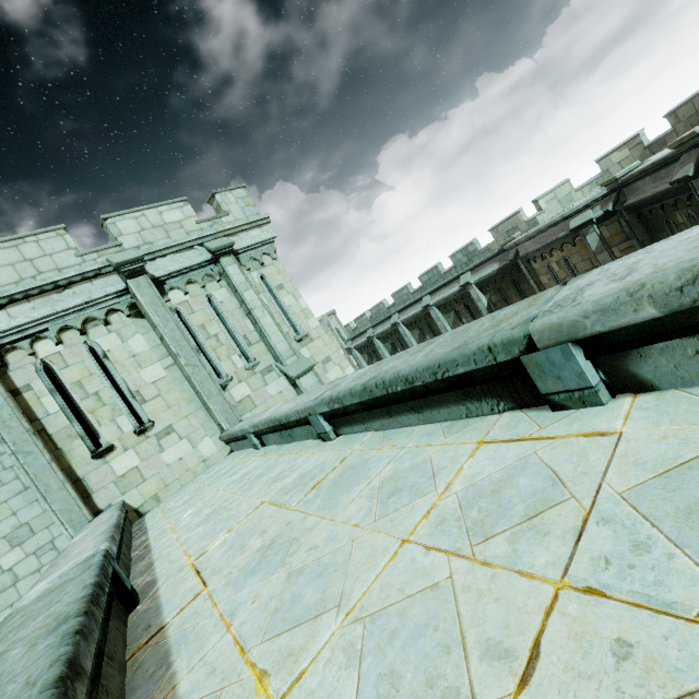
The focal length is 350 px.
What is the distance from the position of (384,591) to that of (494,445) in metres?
1.10

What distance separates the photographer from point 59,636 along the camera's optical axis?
169cm

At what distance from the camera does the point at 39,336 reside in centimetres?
813

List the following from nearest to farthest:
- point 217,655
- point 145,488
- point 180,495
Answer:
point 217,655, point 180,495, point 145,488

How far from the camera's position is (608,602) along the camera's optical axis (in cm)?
104

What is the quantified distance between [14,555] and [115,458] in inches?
91.1

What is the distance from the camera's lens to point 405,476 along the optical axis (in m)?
2.50

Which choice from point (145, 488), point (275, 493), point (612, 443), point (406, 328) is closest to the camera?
point (612, 443)

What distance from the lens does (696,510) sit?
112 cm

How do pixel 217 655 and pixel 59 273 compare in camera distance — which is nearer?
pixel 217 655

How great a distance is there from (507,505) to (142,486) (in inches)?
359

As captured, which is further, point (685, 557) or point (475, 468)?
point (475, 468)

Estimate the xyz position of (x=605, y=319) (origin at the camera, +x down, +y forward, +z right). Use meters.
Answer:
(-0.15, 1.69, 1.24)

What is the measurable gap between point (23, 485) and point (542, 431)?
987cm

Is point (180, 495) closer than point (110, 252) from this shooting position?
Yes

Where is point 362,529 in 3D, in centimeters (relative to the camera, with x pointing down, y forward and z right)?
(112, 217, 8)

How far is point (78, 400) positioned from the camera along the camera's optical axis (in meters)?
8.19

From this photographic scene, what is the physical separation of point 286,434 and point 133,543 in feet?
10.4

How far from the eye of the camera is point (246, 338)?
35.1 ft

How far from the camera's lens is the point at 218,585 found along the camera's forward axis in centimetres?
262

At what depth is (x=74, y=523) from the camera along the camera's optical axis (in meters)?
7.18

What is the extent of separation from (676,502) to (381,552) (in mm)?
1276

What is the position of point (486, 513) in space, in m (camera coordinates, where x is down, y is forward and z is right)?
(0.80, 1.70, 0.67)
